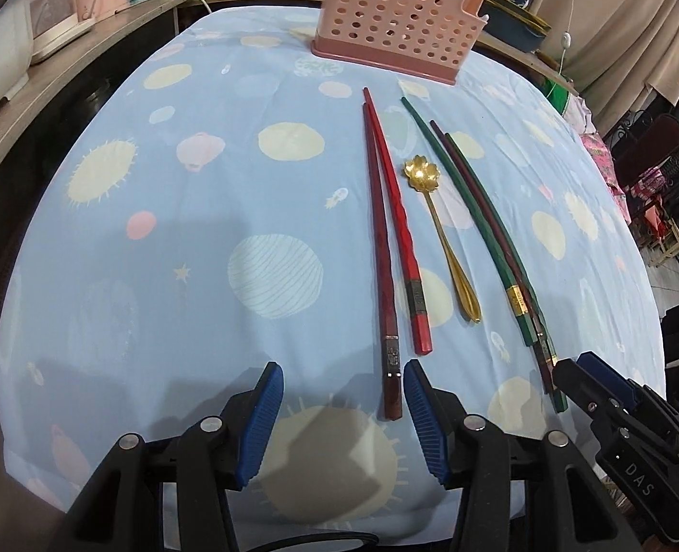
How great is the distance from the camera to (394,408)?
0.124 meters

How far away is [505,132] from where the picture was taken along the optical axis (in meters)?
0.262

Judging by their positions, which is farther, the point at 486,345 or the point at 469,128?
the point at 469,128

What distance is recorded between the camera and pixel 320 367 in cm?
12.9

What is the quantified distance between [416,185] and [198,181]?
14.1cm

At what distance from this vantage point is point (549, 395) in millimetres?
142

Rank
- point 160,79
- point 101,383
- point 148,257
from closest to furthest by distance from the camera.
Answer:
point 101,383 < point 148,257 < point 160,79

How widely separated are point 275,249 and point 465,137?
206mm

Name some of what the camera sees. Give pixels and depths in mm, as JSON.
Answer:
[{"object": "dark red chopstick", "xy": [382, 266], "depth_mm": 157}]

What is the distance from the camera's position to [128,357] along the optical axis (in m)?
0.112

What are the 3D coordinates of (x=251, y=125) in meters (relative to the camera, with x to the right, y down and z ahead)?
(-0.064, -0.110, 0.190)

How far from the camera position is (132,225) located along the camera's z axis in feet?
0.461

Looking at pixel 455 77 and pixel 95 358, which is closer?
pixel 95 358

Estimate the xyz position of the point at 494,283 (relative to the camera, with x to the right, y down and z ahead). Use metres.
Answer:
(0.098, 0.004, 0.169)

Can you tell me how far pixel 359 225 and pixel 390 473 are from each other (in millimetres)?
132

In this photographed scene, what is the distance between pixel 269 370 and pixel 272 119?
17.9 cm

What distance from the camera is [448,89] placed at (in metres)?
0.279

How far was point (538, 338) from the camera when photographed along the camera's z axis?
153mm
